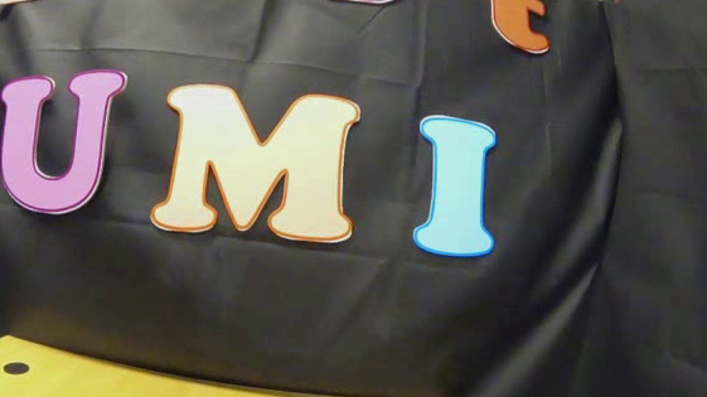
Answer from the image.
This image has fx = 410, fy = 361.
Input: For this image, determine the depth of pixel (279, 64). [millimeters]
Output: 727 mm from the camera.
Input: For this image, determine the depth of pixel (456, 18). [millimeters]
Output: 836 mm from the camera.
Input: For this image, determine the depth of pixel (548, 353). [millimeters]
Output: 775 mm from the camera.
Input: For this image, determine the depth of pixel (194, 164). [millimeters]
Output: 659 mm from the camera.
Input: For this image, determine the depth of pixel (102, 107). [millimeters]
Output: 593 mm from the camera.
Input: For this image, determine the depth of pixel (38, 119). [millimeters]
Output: 584 mm from the camera.
